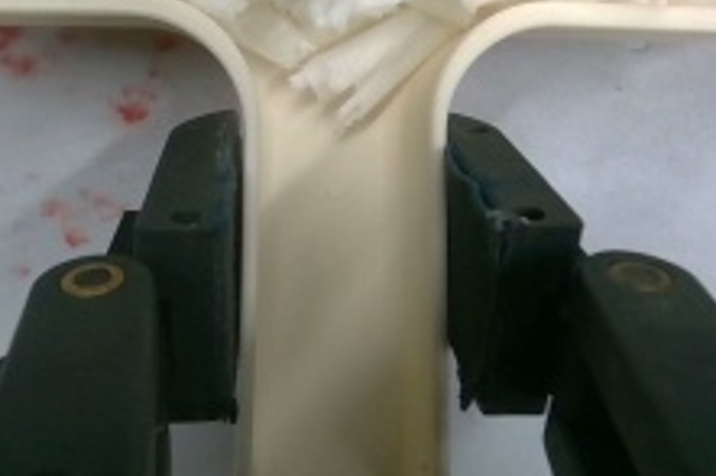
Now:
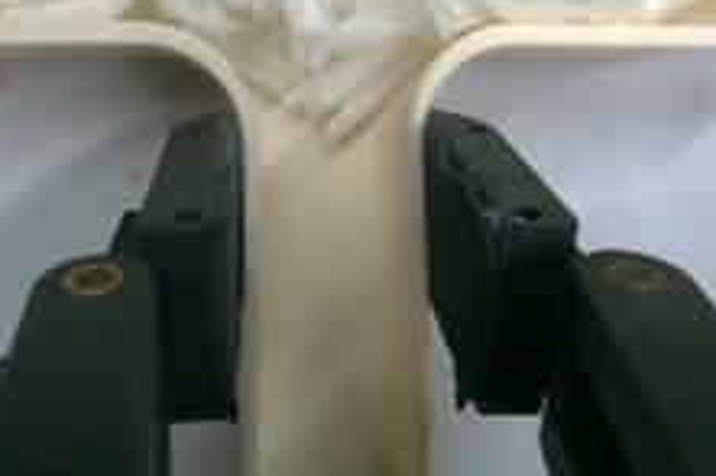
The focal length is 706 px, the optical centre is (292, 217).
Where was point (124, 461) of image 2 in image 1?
on the gripper
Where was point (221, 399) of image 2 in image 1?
on the gripper
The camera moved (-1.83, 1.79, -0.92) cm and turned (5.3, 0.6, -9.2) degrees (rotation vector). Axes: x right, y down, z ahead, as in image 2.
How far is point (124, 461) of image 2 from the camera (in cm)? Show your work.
In image 1: it moves with the camera, so can't triangulate
Depth by eye ≈ 5.2 cm
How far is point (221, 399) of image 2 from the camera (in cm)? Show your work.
In image 1: it moves with the camera, so can't triangulate
Depth by eye ≈ 8.0 cm
